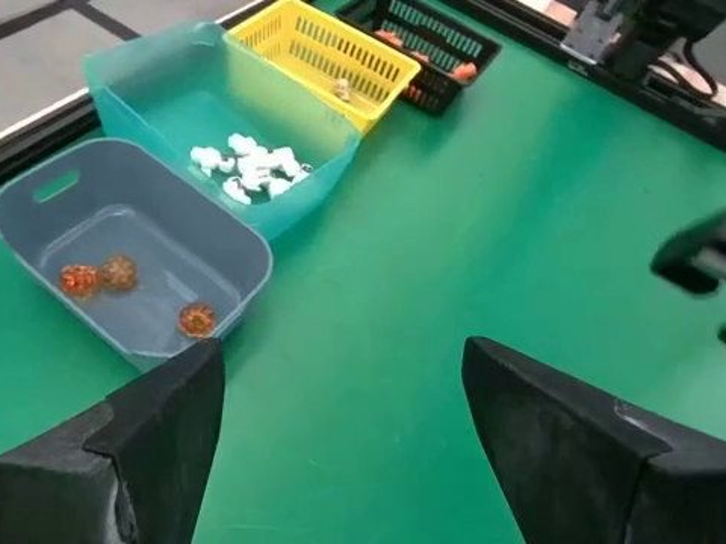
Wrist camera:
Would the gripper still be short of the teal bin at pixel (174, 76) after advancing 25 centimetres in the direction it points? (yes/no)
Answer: yes
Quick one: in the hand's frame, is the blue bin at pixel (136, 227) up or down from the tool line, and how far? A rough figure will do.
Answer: down: 3 centimetres
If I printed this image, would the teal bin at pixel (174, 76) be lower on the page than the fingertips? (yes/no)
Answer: no
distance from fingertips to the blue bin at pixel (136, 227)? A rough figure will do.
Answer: 28 centimetres
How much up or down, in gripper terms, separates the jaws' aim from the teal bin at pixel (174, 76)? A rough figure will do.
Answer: up: 8 centimetres
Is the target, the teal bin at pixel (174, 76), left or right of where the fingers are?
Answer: left
